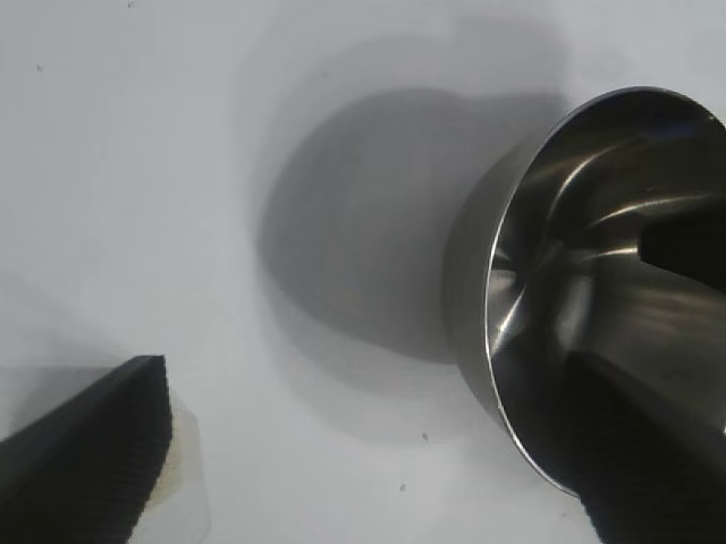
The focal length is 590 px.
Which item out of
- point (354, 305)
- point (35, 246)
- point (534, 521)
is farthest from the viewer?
point (534, 521)

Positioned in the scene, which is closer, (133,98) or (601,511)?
(601,511)

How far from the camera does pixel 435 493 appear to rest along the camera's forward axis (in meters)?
0.411

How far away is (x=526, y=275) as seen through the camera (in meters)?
0.368

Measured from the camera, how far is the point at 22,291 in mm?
292

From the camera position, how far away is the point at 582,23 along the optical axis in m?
0.453

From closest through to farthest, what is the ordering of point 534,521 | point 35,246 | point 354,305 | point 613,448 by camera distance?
point 613,448
point 35,246
point 354,305
point 534,521

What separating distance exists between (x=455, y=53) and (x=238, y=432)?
0.282m

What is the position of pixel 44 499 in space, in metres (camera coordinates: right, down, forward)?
(-0.041, 0.031, 0.075)

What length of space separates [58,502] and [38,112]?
0.267m

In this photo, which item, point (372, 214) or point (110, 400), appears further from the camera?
point (372, 214)

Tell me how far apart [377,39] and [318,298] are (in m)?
0.169

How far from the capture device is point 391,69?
0.378m

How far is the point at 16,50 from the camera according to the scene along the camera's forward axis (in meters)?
0.286

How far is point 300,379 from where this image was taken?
360mm

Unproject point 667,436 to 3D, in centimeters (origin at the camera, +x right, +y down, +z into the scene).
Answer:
(4.4, 2.7, 8.7)

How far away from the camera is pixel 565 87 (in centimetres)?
44.6

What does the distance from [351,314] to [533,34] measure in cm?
24.9

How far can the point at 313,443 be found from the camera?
367mm

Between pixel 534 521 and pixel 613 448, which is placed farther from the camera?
pixel 534 521

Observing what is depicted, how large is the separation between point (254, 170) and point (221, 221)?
0.036m

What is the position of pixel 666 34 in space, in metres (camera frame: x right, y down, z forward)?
(0.247, -0.185, 0.492)
